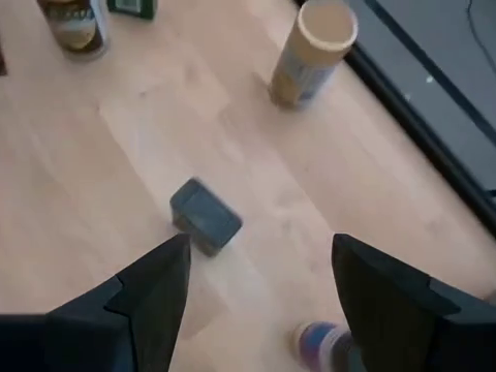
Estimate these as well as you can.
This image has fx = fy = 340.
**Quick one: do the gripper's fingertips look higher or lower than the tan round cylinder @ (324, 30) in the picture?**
lower

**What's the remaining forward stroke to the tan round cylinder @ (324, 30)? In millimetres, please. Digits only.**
242

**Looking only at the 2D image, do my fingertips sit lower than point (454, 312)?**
no

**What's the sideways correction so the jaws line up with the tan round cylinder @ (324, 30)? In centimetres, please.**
7.6 to the right

